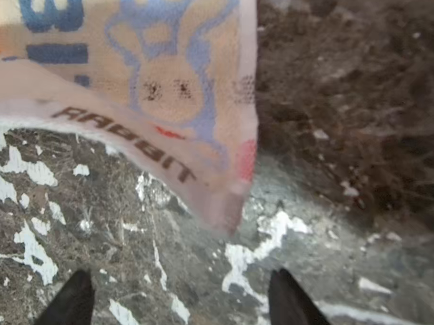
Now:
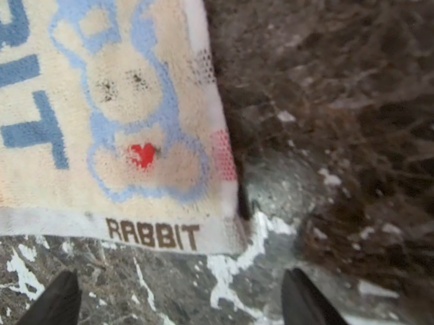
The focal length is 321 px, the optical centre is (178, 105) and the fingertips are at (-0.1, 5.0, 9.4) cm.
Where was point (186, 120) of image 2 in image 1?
[220, 130]
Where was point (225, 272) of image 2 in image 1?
[241, 261]
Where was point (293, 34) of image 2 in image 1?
[338, 68]
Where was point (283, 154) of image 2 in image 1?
[312, 165]
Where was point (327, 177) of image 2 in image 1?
[347, 189]
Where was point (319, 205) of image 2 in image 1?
[337, 211]
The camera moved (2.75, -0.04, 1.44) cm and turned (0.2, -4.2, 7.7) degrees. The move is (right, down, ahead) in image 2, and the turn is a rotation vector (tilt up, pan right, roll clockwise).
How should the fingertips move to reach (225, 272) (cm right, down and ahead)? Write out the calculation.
In image 1: (241, 261)
Lens distortion: small
Corrected for the turn = (241, 261) rotated by (-0.2, 4.2, -7.7) degrees = (287, 254)
Shift in x = 287 - 225 = 62 px
Pixels from centre = 287 - 178 = 109 px
Depth = (focal length · move right - pixels from centre · move ahead) / shift = (321 · 2.75 - 109 · 1.44) / 62 = (882.75 - 156.96) / 62 = 725.79 / 62 = 11.7 cm
Right of the camera ≈ 1.7 cm
Down from the camera ≈ 5.7 cm
From the fingertips = (right, down, depth) - fingertips = (1.7, 5.7, 11.7) - (-0.1, 5.0, 9.4) = (1.8, 0.7, 2.3) cm
Between the fingers? no
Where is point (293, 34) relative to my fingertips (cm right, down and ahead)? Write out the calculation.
In image 1: (338, 68)
Lens distortion: small
Corrected for the turn = (338, 68) rotated by (-0.2, 4.2, -7.7) degrees = (362, 44)
Shift in x = 362 - 293 = 69 px
Pixels from centre = 362 - 178 = 184 px
Depth = (focal length · move right - pixels from centre · move ahead) / shift = (321 · 2.75 - 184 · 1.44) / 69 = (882.75 - 264.96) / 69 = 617.79 / 69 = 9.0 cm
Right of the camera = (x - centre x) · depth / focal length = (293 - 178) · 9.0 / 321 = 3.2 cm
Down from the camera = (y - centre y) · depth / focal length = (34 - 105) · 9.0 / 321 = -2.0 cm
From the fingertips = (right, down, depth) - fingertips = (3.2, -2.0, 9.0) - (-0.1, 5.0, 9.4) = (3.3, -7.0, -0.4) cm
Between the fingers? no
